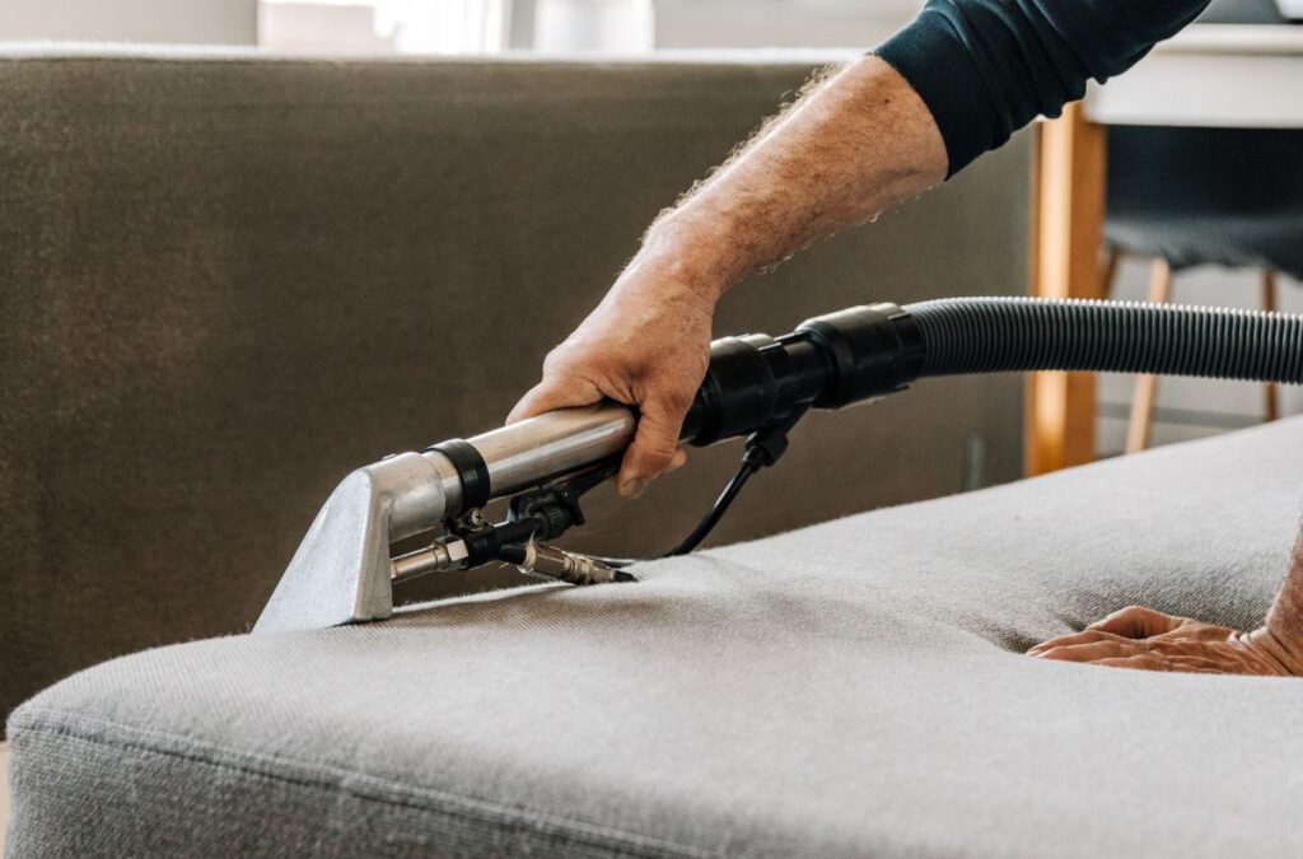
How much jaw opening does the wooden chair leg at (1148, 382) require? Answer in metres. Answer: Roughly 0.030 m.
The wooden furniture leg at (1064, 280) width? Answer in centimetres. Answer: Around 8.0 cm, I'd say.
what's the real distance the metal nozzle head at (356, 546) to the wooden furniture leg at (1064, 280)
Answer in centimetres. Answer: 152.2 cm
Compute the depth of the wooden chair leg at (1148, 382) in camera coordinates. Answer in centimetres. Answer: 411.8 cm or so.
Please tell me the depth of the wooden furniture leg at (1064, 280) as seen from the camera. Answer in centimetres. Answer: Looks like 282.5 cm.
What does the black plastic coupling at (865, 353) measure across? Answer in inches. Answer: Looks like 2.4 in.
